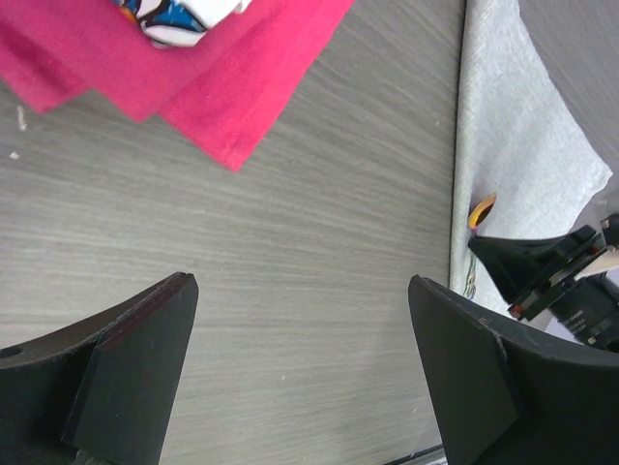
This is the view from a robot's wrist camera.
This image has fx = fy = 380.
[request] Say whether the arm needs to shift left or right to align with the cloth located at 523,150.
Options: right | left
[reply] right
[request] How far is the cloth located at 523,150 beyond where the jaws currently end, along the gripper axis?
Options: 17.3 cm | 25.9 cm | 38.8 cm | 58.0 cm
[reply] 25.9 cm
